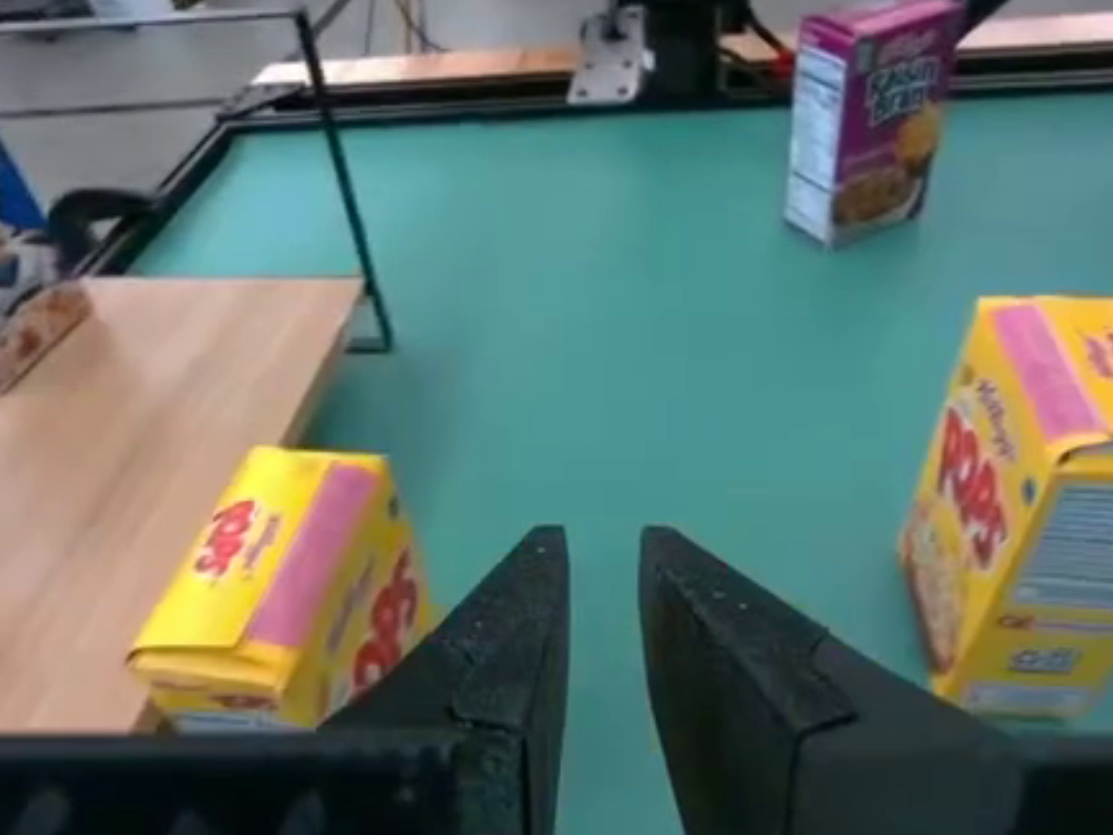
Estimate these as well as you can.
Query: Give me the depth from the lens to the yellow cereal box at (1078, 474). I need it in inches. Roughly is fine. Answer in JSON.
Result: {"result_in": 8}
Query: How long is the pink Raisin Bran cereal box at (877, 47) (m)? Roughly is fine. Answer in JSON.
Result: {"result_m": 0.12}
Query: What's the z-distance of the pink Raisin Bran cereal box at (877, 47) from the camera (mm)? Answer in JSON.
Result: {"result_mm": 413}
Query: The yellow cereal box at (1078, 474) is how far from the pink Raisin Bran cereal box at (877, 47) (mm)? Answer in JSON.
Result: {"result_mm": 295}
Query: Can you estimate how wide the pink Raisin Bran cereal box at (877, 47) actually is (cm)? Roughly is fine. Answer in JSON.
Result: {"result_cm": 8}
